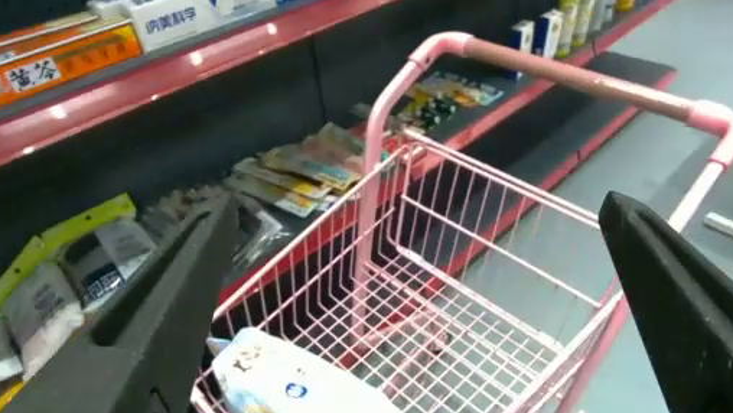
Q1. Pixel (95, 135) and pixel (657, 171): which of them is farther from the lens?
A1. Probably pixel (657, 171).

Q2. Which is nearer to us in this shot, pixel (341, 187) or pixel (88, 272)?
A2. Pixel (88, 272) is closest.

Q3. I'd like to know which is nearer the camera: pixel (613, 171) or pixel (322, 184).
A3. Going with pixel (322, 184).

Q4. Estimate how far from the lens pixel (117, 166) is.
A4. Somewhere near 94.8 centimetres.

